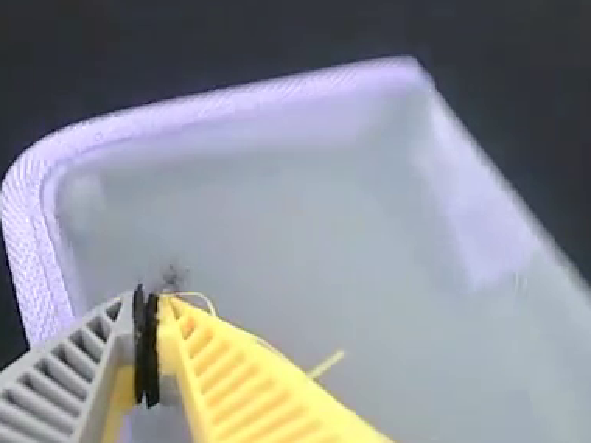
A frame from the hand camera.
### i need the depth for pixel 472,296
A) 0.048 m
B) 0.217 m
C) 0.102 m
B

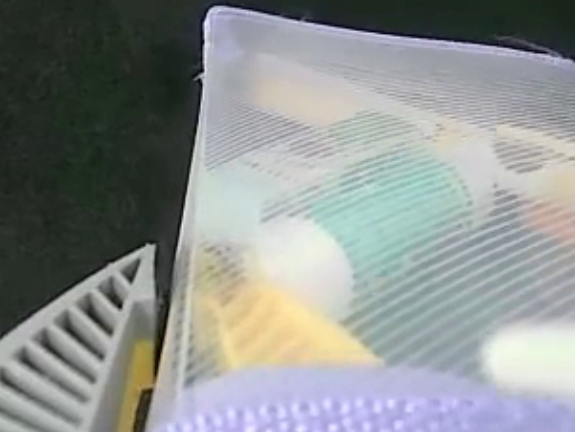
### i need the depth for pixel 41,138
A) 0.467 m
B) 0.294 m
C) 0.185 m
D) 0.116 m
B

